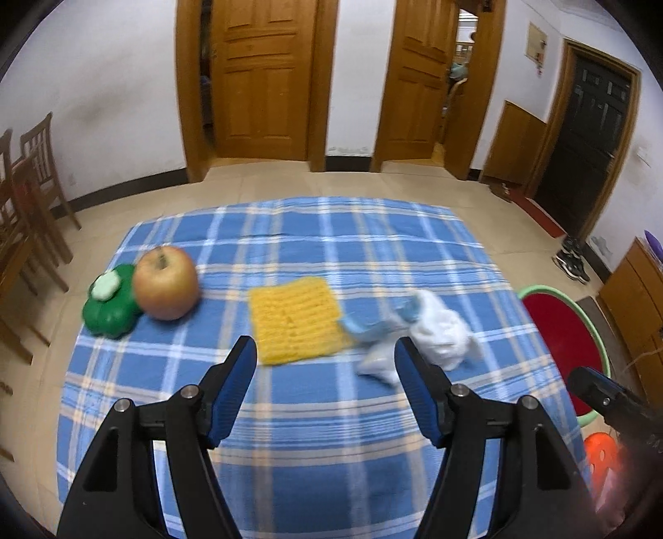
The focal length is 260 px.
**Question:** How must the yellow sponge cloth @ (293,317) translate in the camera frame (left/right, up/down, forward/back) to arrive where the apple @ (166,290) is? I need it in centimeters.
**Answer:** Left 11 centimetres, then up 2 centimetres, then back 3 centimetres

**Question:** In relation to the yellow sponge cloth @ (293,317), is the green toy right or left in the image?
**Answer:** Left

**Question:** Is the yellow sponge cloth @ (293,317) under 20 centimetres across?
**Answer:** Yes

